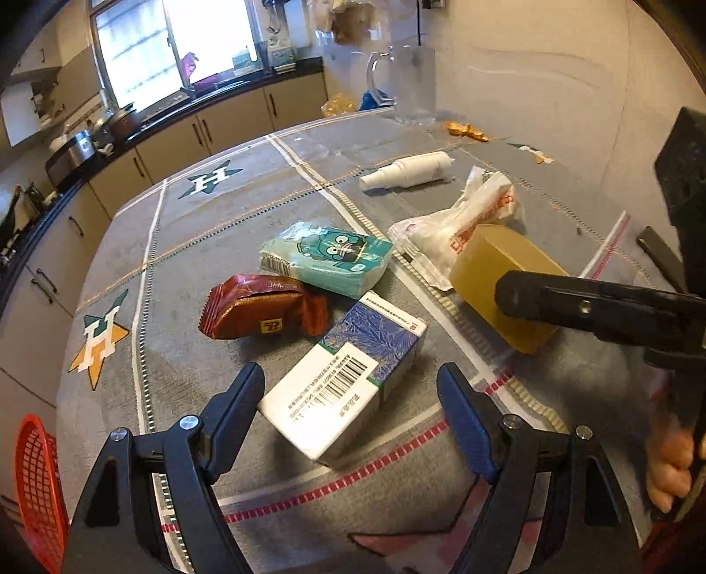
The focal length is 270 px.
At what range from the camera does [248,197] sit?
280 millimetres

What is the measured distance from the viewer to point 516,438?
0.062 m

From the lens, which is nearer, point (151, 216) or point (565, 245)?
point (565, 245)

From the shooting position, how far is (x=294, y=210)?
0.247m

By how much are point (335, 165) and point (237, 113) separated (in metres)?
1.227

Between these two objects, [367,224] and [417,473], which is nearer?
[417,473]

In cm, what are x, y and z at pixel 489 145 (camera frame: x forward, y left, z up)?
(32.7, -20.8, 22.5)

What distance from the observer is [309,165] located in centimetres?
31.2

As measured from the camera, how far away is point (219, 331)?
0.128 metres

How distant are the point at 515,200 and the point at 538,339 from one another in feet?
0.414

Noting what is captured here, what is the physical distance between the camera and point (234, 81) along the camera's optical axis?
1243mm

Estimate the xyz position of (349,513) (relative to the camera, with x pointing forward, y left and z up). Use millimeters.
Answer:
(94, 1, -100)

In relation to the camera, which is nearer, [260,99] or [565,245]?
[565,245]

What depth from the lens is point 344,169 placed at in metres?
0.293

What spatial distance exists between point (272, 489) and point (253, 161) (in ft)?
1.317

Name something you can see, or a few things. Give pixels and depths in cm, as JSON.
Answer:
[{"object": "white-and-blue carton", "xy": [349, 375], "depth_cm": 10.7}]

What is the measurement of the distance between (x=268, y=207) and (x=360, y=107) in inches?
31.20

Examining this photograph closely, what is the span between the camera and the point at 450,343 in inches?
5.75
